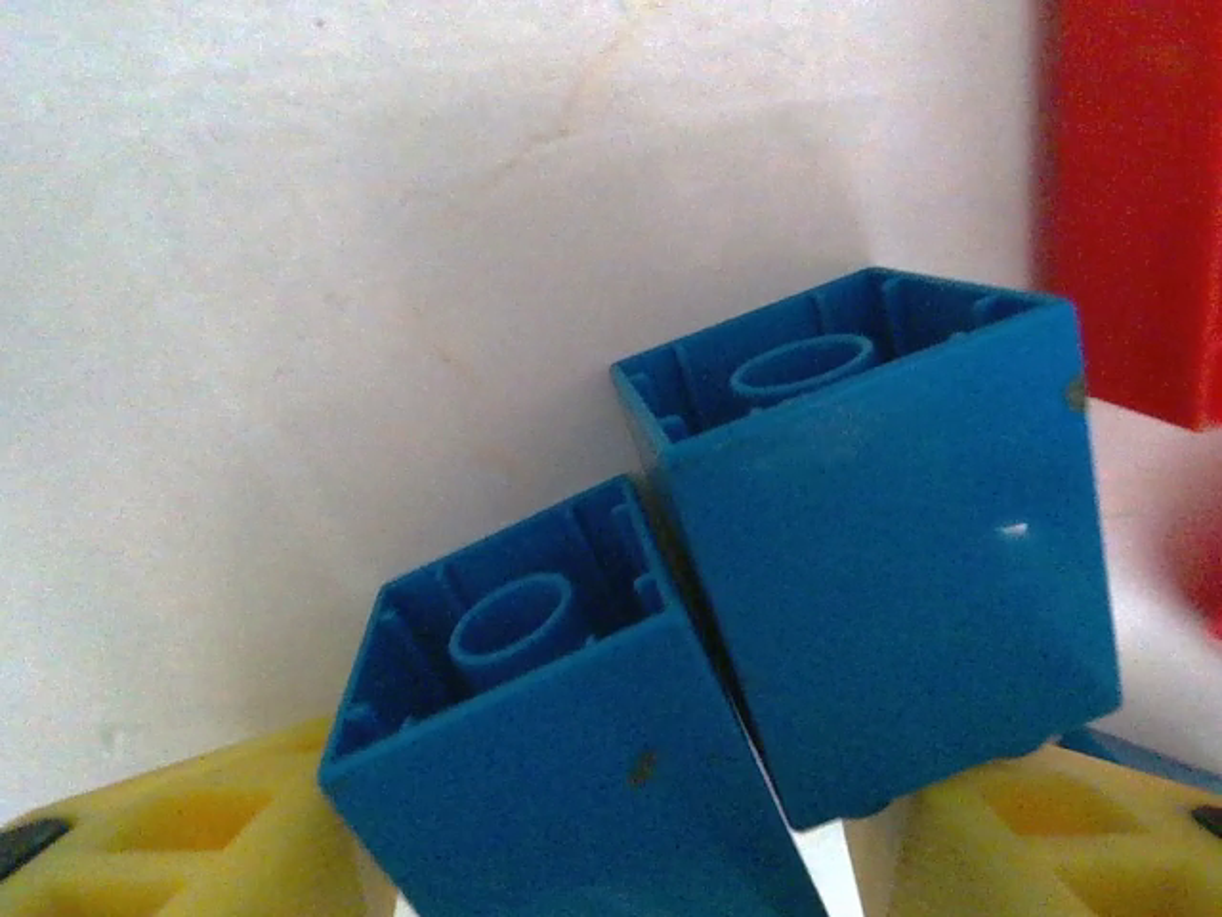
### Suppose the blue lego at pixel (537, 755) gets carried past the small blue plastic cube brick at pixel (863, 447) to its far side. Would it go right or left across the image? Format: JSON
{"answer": "right"}

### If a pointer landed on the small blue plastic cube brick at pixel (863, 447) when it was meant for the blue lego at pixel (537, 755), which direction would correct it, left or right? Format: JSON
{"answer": "left"}

